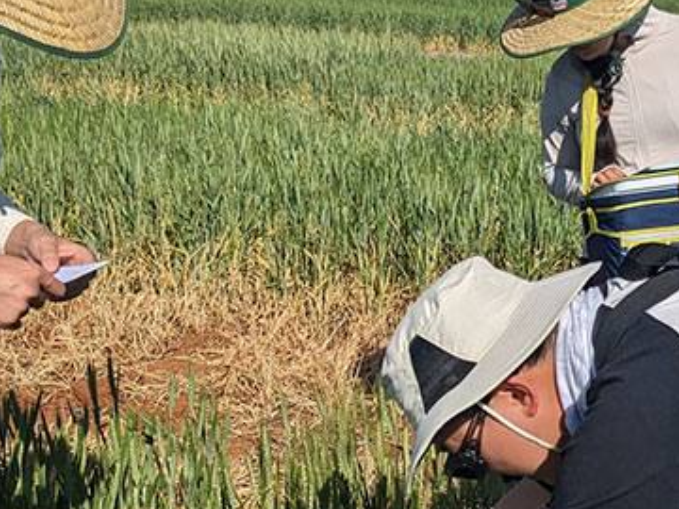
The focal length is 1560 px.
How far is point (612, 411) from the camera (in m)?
1.491
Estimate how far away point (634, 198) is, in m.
3.033
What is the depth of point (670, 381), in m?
1.498
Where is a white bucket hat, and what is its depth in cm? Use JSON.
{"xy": [468, 342], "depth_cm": 170.0}
